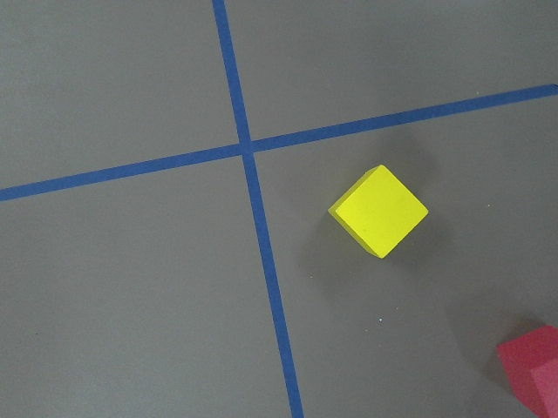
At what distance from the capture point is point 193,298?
342 millimetres

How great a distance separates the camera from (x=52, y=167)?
341mm

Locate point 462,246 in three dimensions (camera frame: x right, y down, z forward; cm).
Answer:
(15.5, 3.1, 34.3)

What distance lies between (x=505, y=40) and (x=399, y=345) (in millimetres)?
273

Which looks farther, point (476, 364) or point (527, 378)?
point (476, 364)

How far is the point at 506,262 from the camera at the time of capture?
34.3 cm

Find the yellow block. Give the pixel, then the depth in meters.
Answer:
(379,212), 0.292 meters

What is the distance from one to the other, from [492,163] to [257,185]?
199 millimetres

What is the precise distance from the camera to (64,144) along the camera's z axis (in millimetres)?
340

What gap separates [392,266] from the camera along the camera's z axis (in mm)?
343

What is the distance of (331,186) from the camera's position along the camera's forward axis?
1.121ft

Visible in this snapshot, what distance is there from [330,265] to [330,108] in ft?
0.435

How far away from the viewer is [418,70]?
1.116 ft

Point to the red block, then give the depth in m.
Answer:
[534, 377], 0.295 m

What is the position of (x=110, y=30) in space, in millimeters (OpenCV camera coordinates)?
(-142, -151, 339)

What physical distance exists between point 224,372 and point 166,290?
85 millimetres

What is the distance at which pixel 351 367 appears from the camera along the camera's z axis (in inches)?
13.56
